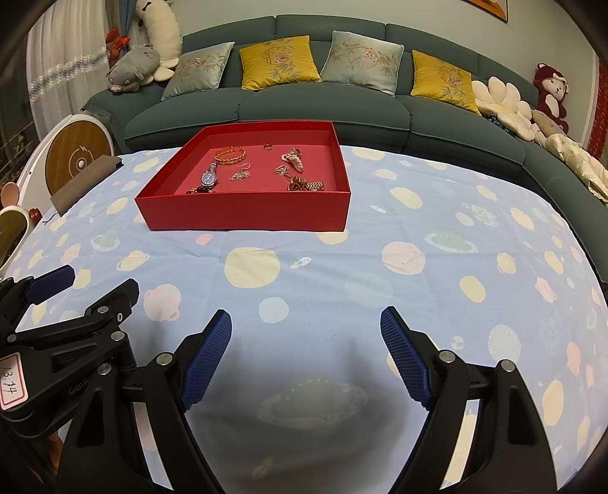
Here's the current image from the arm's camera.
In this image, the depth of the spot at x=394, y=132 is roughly 0.798 metres.
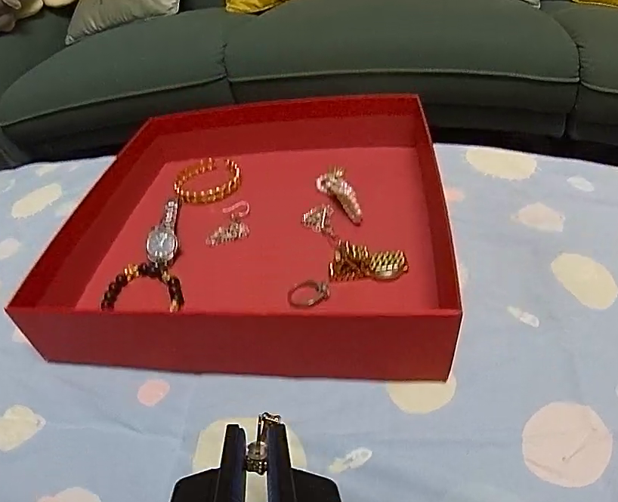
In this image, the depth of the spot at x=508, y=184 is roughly 0.333 metres.
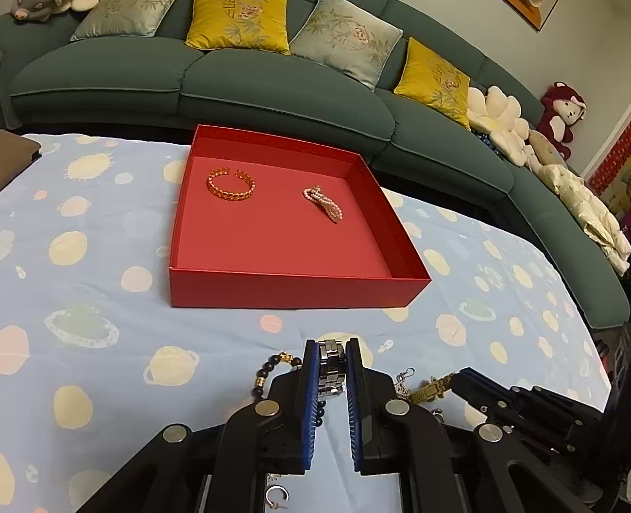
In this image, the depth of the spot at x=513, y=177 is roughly 1.167 metres.
